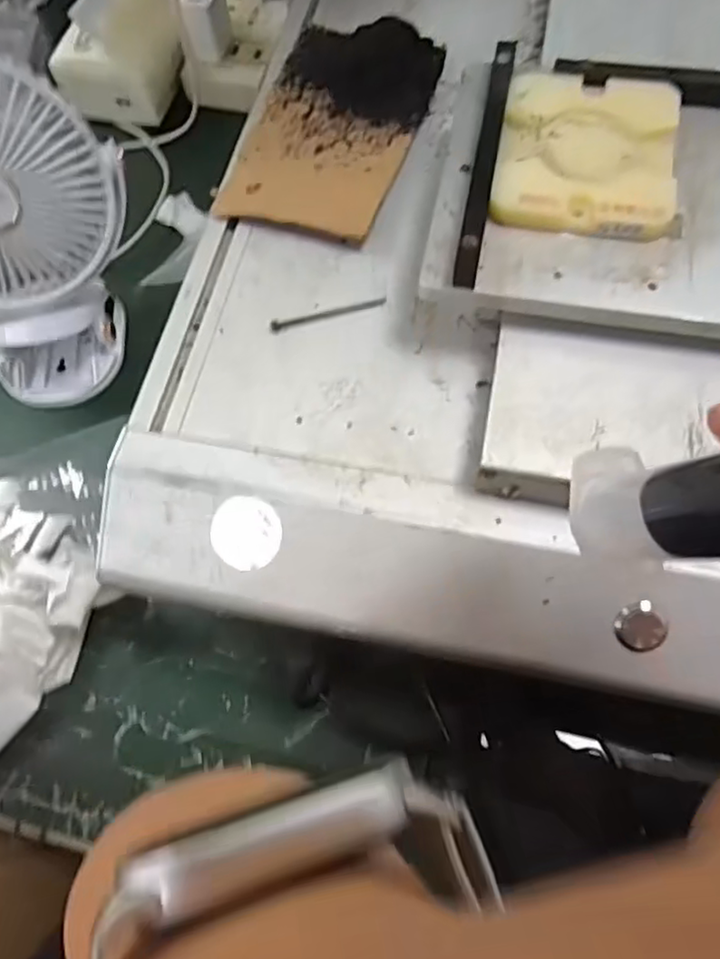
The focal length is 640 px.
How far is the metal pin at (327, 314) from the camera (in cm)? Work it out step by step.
Edge pixels: (268, 327), (384, 303)
True span ≈ 6.0 cm
Span in the image = √((384 - 268)² + (327 - 303)²) = 118 px
Distance from the camera = focal length × true span / span in the image = 640 × 6.0 / 118 = 32.5 cm
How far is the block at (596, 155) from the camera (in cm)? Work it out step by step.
Edge pixels: (496, 155), (675, 155)
True span ≈ 8.3 cm
Span in the image = 675 - 496 = 179 px
Distance from the camera = focal length × true span / span in the image = 640 × 8.3 / 179 = 29.7 cm
